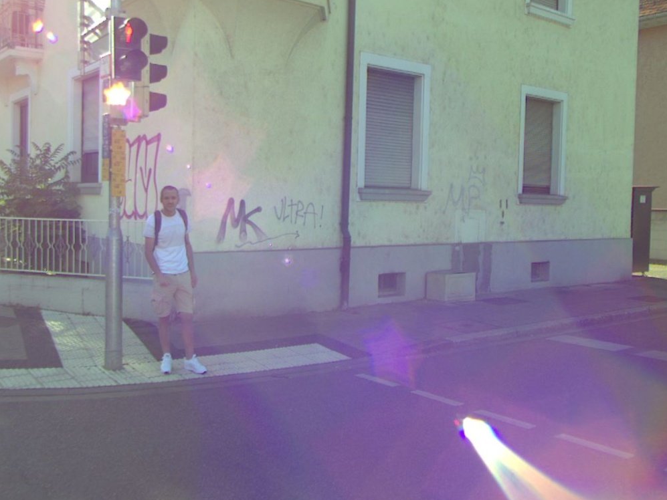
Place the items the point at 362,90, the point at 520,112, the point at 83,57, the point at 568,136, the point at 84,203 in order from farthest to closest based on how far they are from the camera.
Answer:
the point at 568,136
the point at 520,112
the point at 84,203
the point at 362,90
the point at 83,57

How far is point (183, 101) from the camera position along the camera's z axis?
26.3 feet

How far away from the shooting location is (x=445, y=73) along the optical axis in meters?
10.8

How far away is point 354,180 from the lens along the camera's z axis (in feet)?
31.8

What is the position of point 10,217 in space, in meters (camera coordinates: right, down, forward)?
(-4.57, -0.43, 8.91)

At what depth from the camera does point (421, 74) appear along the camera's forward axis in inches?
415

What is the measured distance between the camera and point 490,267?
11875 millimetres

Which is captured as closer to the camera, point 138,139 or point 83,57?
point 83,57

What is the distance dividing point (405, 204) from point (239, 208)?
10.2 feet

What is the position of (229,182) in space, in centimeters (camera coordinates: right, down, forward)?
(-132, -82, 822)

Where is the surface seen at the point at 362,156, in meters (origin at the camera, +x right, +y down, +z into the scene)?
(0.40, -1.31, 9.73)

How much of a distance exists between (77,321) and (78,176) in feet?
13.0

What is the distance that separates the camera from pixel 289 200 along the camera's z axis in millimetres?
8897

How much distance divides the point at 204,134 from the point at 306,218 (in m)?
1.94

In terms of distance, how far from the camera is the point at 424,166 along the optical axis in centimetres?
1068

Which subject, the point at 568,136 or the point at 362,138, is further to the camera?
the point at 568,136

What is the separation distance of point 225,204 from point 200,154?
0.68m

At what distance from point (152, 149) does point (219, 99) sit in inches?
51.4

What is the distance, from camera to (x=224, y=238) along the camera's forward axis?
27.1ft

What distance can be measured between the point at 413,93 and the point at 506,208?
2.90 meters

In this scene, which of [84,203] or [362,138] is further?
[84,203]

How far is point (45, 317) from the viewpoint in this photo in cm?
777

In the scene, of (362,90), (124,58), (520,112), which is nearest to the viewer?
(124,58)
